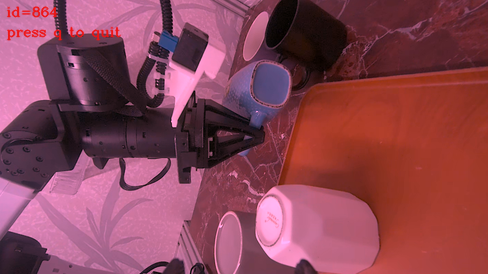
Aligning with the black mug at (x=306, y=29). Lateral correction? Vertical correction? right: 0.103 metres / up: 0.067 metres
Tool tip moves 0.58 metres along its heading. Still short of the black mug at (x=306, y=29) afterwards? no
